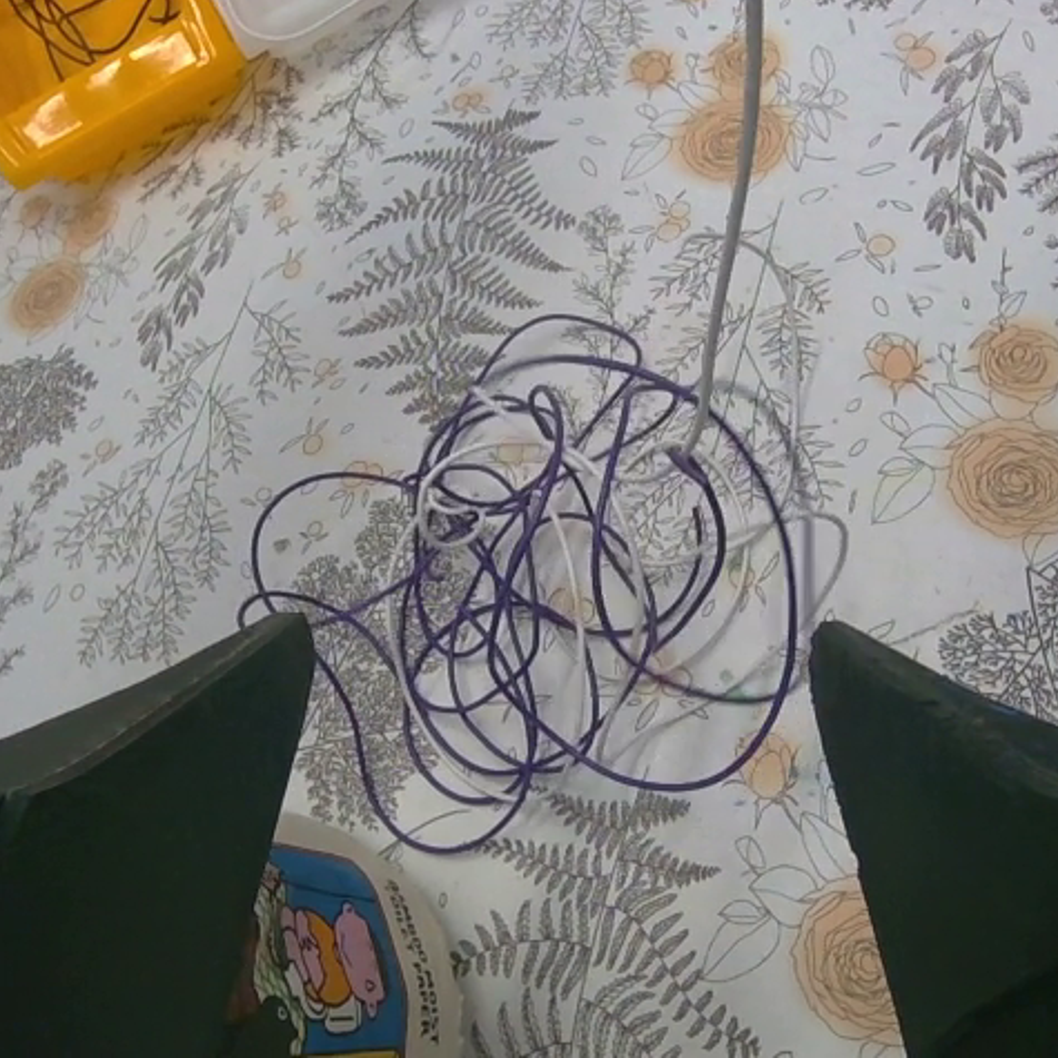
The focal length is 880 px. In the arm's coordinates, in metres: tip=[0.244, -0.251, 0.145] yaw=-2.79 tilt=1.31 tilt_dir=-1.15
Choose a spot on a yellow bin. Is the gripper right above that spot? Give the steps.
Yellow bin: at (76, 105)
Spot straight below the gripper: (657, 760)
Error right in the picture ~ -0.243 m
Error up in the picture ~ 0.284 m
Picture right, in the arm's axes = (cos(yaw), sin(yaw)) = (cos(-2.79), sin(-2.79)) = (-0.939, -0.344)
Picture up, in the arm's axes = (-sin(yaw), cos(yaw)) = (0.344, -0.939)
Move = error right * picture right + error up * picture up = -0.243 * (-0.939, -0.344) + 0.284 * (0.344, -0.939) = (0.326, -0.183) m
Target = tip + move = (0.244, -0.251) + (0.326, -0.183) = (0.570, -0.434) m
Distance to move = sqrt(0.326**2 + (-0.183)**2) = 0.374 m
Lined up (within 0.02 m)? 0.374 >= 0.02, so no
